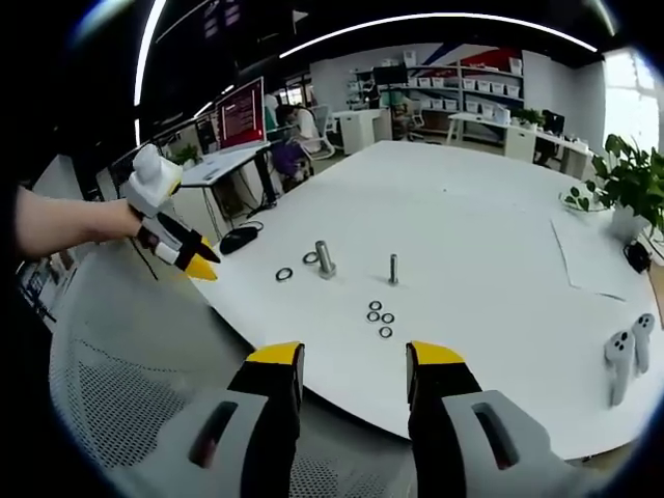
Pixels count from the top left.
Question: Can you measure the surface at (479,342) to the surface at (193,273) in meters? No need to be exact. Answer in JSON.
Answer: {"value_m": 0.39}

Question: Which is farther out, the surface at (479,342) or the surface at (225,133)? Answer in JSON.
Answer: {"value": "surface at (225,133)"}

Question: what depth is the surface at (494,141) at
Use meters. No need to be exact. Answer in JSON.
Answer: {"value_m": 3.62}

Question: Depth estimate for the surface at (466,95), please. Use meters. No need to be exact. Answer in JSON.
Answer: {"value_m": 3.51}

Question: between the surface at (260,164) and the surface at (506,103) which is further from camera
Answer in JSON.
Answer: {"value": "surface at (506,103)"}

